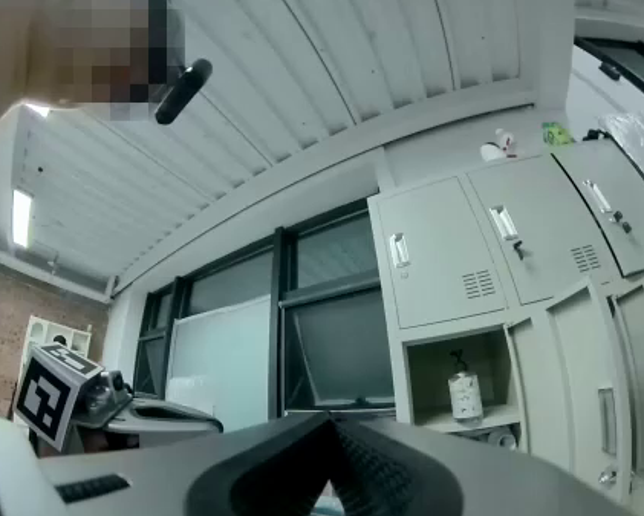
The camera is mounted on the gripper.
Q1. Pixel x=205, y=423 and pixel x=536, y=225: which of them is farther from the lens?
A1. Probably pixel x=536, y=225.

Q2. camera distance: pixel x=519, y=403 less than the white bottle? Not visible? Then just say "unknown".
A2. Yes.

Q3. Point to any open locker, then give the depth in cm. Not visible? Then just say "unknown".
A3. x=459, y=368, 46.4 cm

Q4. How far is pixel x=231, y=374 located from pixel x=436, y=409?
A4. My estimate is 161.9 cm.

